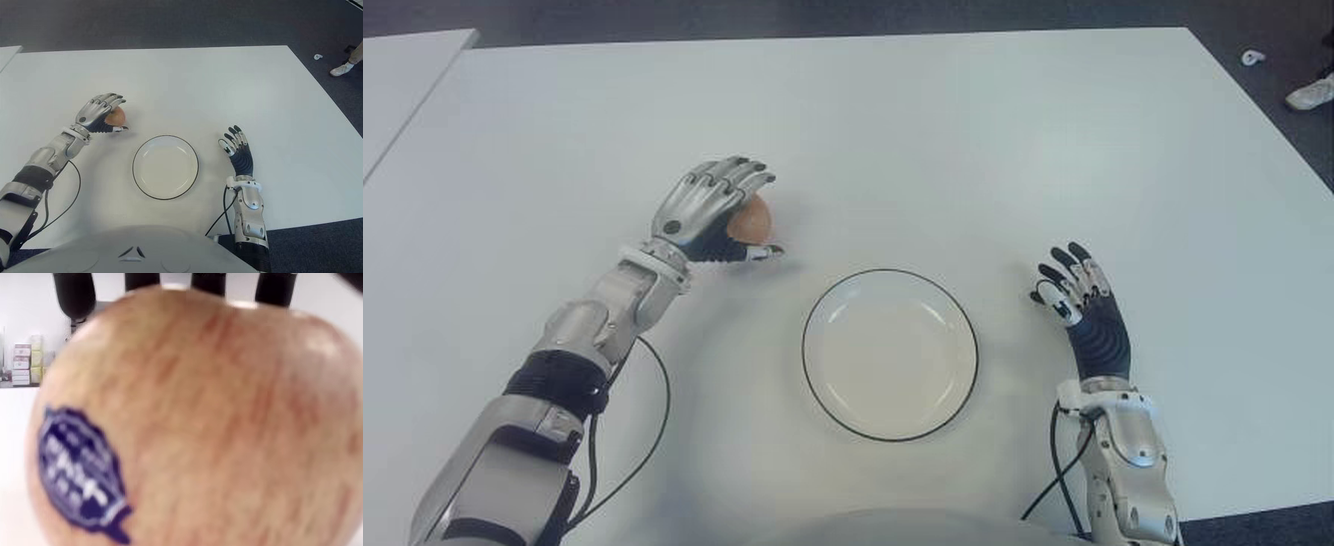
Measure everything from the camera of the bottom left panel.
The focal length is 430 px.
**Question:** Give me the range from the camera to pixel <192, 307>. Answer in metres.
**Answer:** 0.077 m

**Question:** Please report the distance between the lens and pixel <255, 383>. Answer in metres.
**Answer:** 0.069 m

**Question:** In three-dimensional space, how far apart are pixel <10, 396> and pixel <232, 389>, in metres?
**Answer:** 0.442 m

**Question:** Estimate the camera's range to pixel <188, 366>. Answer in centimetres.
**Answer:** 6.9 cm

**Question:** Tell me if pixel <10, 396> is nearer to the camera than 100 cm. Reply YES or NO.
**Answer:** YES

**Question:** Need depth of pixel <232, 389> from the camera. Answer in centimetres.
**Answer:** 6.8 cm

